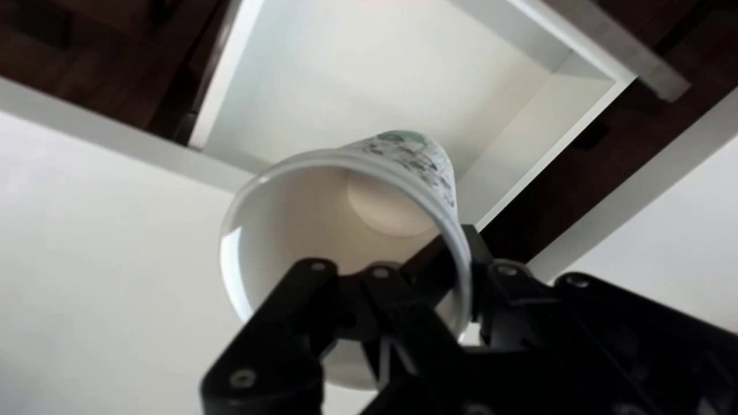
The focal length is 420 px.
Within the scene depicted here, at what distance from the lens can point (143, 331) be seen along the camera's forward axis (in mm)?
483

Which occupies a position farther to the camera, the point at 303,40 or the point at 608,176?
the point at 608,176

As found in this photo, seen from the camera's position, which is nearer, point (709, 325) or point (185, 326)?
point (709, 325)

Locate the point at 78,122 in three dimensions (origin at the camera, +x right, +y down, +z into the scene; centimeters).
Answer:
(-21.5, -6.4, 31.1)

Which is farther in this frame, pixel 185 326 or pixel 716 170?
pixel 185 326

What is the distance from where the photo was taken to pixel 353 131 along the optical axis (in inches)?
19.13

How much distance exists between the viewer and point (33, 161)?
31.6cm

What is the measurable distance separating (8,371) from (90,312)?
0.19m

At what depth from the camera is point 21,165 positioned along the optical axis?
0.32 m

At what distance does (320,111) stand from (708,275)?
1.553 feet

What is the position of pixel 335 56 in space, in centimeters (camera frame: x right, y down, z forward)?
(-3.6, -15.3, 42.4)

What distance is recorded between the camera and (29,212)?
35.2 centimetres

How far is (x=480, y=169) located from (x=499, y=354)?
0.44 metres

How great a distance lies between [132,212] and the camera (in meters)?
0.36

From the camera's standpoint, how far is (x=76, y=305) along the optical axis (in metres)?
0.44

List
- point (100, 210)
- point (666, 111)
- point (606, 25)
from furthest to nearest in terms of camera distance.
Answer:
point (666, 111) → point (100, 210) → point (606, 25)

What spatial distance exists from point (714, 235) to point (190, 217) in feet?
1.68

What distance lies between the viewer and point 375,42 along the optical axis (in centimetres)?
41.8

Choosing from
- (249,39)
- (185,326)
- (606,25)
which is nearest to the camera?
(606,25)

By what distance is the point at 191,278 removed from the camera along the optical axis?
1.396 ft

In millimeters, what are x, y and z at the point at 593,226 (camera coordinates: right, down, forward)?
(236, 19, 449)

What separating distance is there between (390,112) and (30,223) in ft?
1.15

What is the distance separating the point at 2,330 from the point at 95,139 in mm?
313
